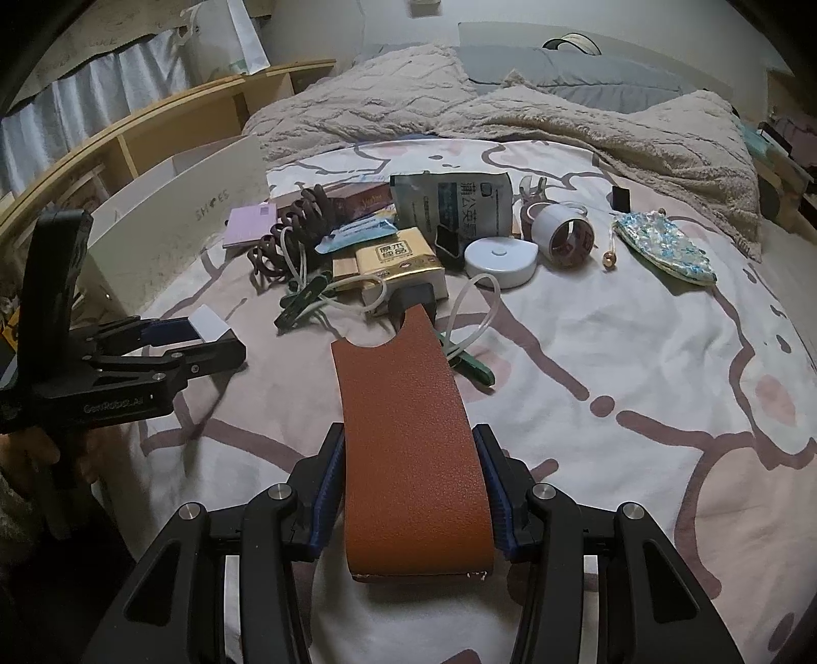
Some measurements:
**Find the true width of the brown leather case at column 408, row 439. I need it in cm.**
4.2 centimeters.

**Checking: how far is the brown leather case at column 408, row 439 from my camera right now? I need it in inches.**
3.9 inches.

